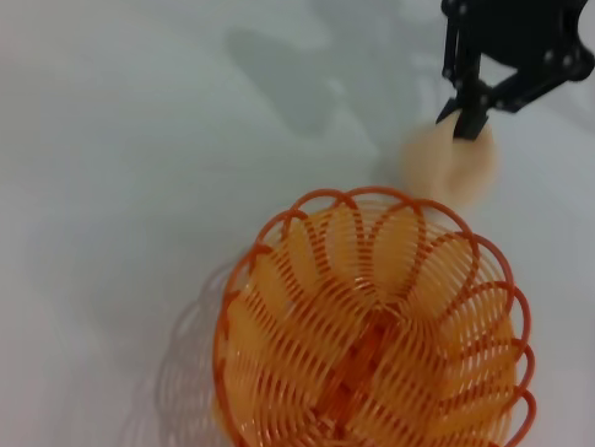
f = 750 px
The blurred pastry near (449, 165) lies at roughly 44 cm from the camera.
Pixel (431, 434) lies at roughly 32 cm from the camera.
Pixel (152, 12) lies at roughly 50 cm from the camera.
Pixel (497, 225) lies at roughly 47 cm from the camera.
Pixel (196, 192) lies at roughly 40 cm from the camera.
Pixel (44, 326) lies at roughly 32 cm from the camera.
